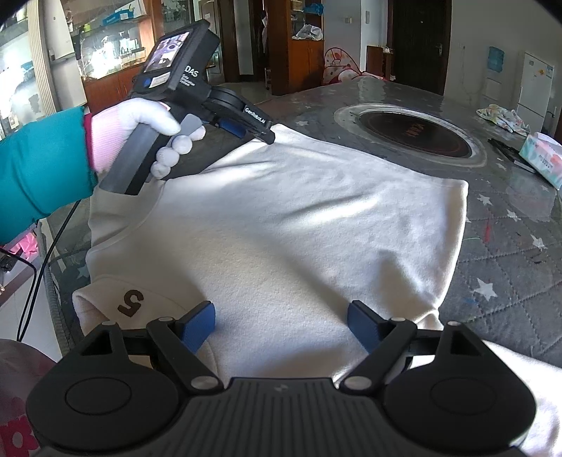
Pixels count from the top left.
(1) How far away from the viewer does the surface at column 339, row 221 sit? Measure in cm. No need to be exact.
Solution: ~22 centimetres
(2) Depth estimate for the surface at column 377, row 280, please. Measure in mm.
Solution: ~172 millimetres
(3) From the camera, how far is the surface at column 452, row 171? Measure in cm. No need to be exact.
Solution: ~30 centimetres
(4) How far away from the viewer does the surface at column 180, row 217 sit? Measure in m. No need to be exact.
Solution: ~0.22 metres
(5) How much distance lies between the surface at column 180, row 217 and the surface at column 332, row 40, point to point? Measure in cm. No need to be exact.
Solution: ~394 centimetres
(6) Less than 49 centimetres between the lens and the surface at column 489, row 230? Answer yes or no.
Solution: yes
